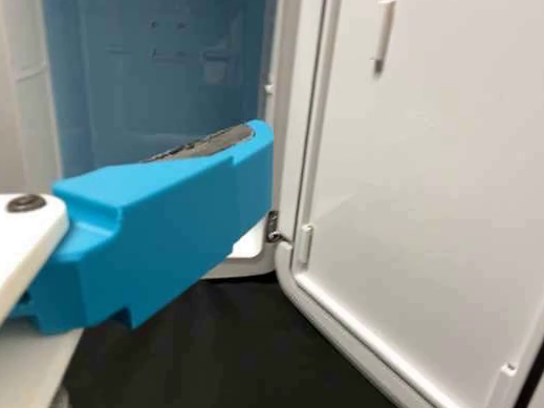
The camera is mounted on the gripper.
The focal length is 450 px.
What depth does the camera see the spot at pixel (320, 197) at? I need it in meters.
The depth is 0.377 m.
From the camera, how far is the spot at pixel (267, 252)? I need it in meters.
That's 0.450 m.
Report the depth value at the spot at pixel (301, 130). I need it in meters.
0.379 m.
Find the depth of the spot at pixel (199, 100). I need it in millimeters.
597 mm.
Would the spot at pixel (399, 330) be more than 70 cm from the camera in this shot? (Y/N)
N
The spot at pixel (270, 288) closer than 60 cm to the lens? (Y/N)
Y
